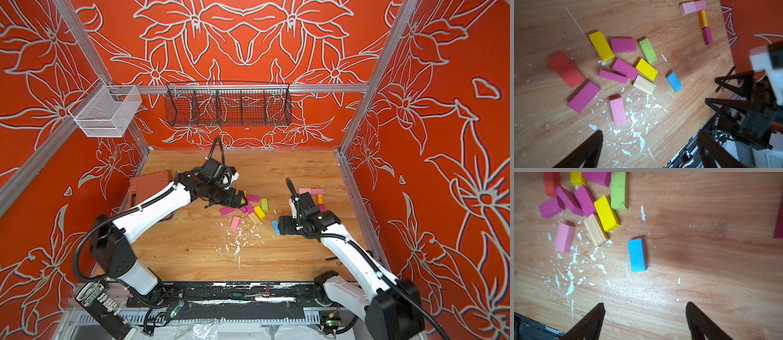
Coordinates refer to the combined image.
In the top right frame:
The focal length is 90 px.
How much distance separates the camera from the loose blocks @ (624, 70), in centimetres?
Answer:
23 centimetres.
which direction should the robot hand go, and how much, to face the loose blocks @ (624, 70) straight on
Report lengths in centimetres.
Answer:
Left: 6 centimetres; up: 1 centimetre.
